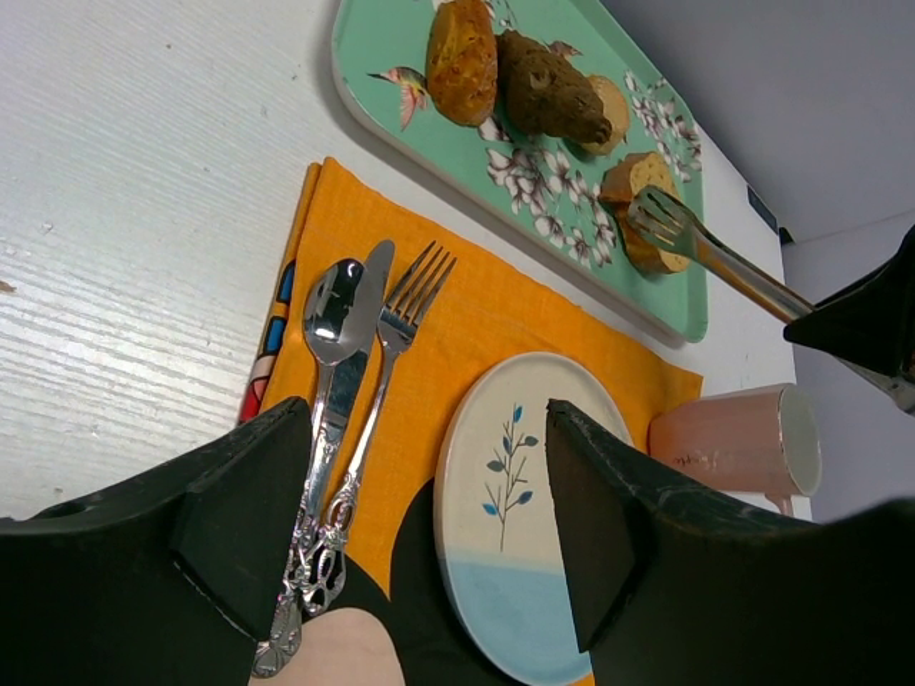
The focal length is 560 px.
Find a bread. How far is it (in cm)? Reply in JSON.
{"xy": [462, 67], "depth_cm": 36.8}
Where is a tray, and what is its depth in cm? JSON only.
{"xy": [538, 182], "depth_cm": 44.4}
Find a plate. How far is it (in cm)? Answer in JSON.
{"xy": [496, 539], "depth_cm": 33.1}
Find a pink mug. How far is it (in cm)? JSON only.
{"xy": [748, 442], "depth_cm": 40.5}
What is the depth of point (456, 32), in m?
0.377
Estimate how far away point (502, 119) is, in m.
0.429
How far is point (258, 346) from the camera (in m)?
0.267
